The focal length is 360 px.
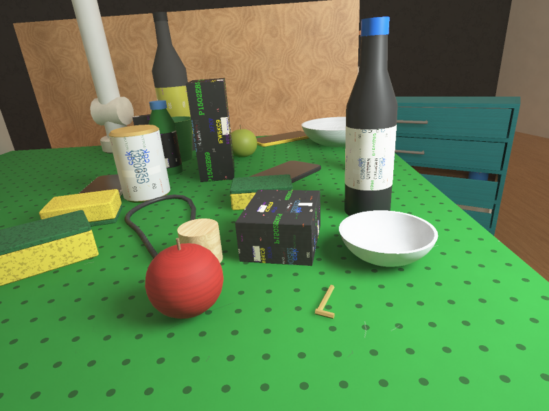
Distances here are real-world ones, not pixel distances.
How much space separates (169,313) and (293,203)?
178 mm

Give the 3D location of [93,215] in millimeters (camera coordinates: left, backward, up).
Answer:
(245, -482, -13)

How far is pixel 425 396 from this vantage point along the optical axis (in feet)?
0.72

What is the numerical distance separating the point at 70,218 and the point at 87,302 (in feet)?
0.44

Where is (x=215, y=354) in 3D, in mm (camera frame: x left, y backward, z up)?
(43, -263, -110)

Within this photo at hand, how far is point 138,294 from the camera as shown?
0.34 metres

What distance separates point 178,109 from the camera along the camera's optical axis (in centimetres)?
81.4

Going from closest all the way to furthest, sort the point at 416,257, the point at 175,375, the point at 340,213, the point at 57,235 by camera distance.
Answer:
the point at 175,375, the point at 416,257, the point at 57,235, the point at 340,213

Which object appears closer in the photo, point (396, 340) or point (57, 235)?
point (396, 340)

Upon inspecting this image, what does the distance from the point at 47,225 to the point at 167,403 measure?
0.28m

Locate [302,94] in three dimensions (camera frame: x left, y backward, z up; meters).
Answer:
(-0.088, -1.127, 0.353)

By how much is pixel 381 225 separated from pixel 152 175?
34.8 centimetres

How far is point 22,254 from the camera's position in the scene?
365mm

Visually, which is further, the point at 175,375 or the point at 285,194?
the point at 285,194

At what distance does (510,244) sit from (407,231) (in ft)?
5.30

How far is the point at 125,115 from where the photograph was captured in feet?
2.89

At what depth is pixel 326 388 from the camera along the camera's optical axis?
0.754 feet

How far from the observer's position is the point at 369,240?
0.40 meters

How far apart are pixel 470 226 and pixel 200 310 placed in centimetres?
32.6

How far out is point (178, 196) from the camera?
560mm

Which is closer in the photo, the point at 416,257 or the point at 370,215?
the point at 416,257

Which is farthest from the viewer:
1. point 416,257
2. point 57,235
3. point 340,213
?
point 340,213

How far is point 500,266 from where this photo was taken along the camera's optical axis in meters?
0.34
